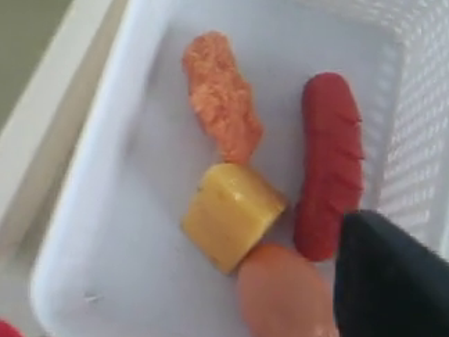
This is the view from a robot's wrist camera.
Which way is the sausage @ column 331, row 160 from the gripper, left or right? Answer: Going by the photo, right.
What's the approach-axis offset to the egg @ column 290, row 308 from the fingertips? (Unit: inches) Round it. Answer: Something like 6 in.
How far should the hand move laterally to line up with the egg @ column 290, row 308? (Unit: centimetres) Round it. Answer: Maybe 7 cm right.
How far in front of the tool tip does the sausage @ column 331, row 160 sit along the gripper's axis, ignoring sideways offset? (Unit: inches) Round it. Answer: Around 8 in to go.
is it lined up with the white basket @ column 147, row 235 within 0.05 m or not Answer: no
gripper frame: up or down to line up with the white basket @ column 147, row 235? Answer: You'd move down.
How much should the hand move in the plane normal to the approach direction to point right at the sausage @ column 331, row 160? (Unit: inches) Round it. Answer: It's 4 in right and 3 in down in the gripper's frame.
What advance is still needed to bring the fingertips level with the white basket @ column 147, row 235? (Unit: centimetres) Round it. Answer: 20 cm forward.
